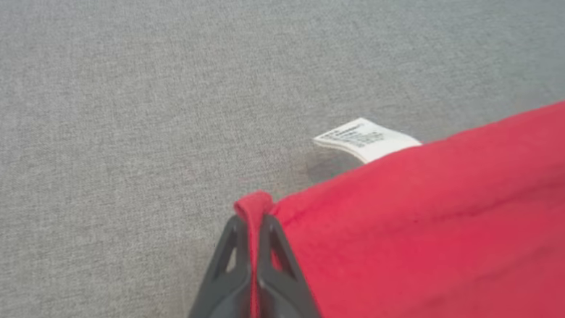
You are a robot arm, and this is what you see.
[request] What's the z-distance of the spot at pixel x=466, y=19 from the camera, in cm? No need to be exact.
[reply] 25 cm.
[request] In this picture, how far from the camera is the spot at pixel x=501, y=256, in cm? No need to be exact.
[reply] 14 cm.
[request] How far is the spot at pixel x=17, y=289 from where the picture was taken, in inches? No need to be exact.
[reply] 5 in.
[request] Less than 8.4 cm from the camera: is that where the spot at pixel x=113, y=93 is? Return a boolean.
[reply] False
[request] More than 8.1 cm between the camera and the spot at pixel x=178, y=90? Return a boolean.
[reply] True
